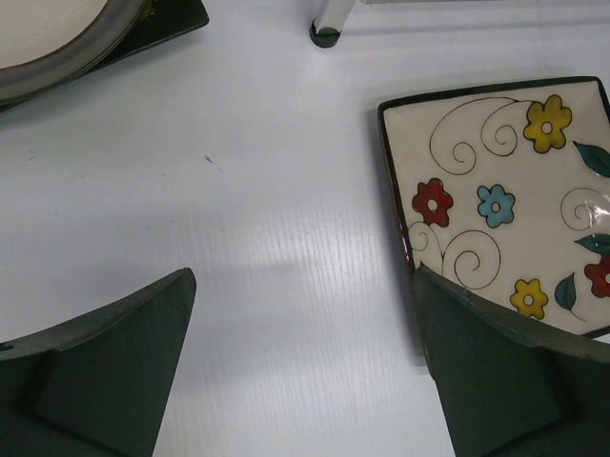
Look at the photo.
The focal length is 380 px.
Question: Quick check: fingertips to the flowered plate @ (x=500, y=167), along the approach axis, how far?
(A) 0.073 m
(B) 0.035 m
(C) 0.151 m
Answer: C

Question: In which direction and by how much should the end effector translate sideways to align with the round plate @ (x=98, y=24)?
(A) left 0.121 m
(B) right 0.121 m
Answer: A

Question: Moving forward 0.07 m along where it's aimed, does the hand stay short of the pale dark-rimmed plate @ (x=22, y=81)?
(A) No
(B) Yes
Answer: B

